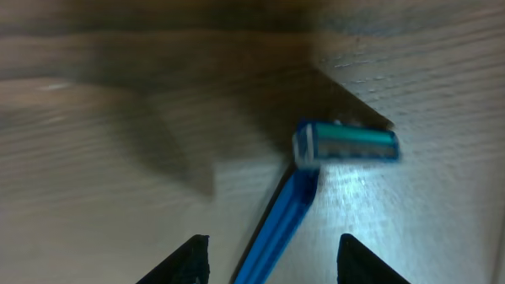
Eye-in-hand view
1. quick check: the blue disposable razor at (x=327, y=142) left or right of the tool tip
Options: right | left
right
